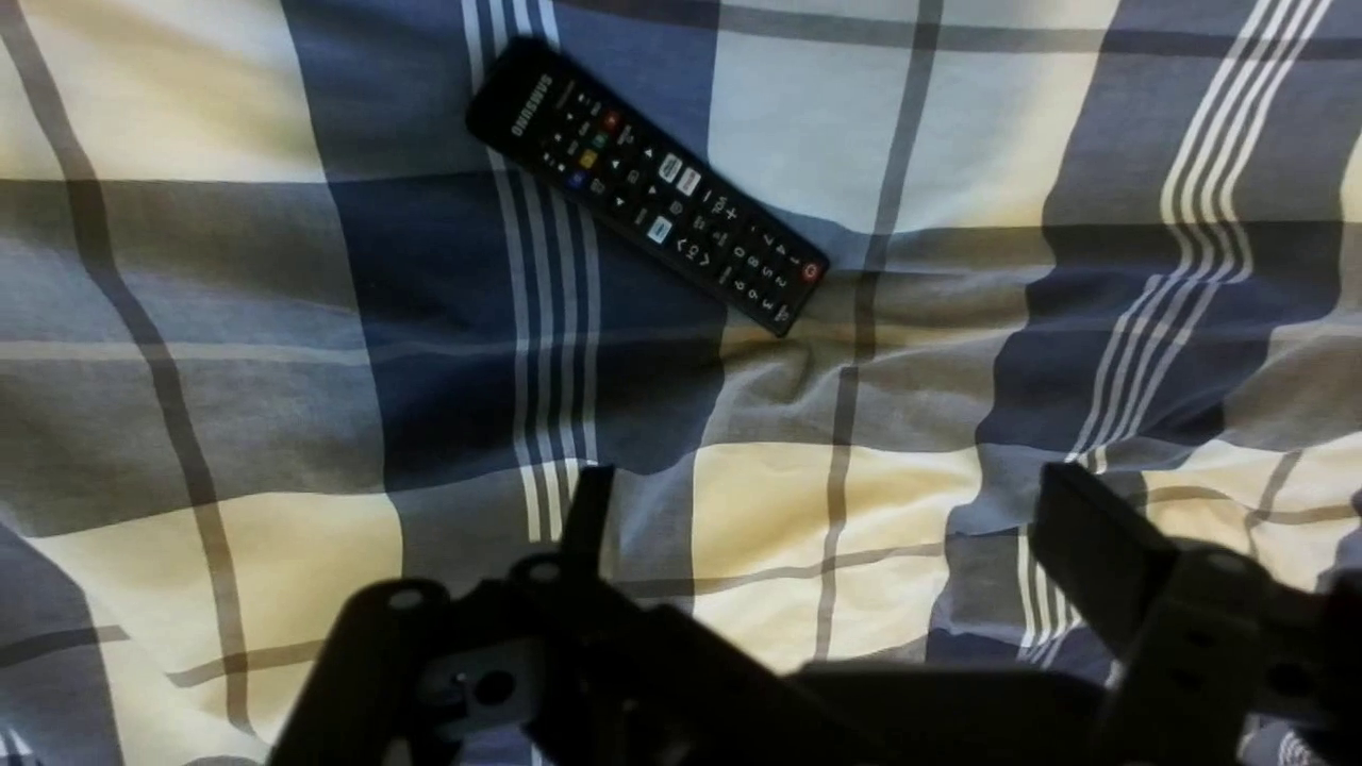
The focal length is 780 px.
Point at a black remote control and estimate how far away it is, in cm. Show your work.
Pixel: (546, 115)
Edges: (489, 76), (811, 292)
Span in the image = √((811 - 489)² + (292 - 76)²) = 388 px
True span ≈ 15.7 cm
Depth = focal length · true span / span in the image = 780 · 15.7 / 388 = 31.6 cm
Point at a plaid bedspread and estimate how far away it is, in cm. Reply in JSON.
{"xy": [337, 342], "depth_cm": 31.5}
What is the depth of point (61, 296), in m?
0.285
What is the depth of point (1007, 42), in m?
0.299
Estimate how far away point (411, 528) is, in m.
0.361
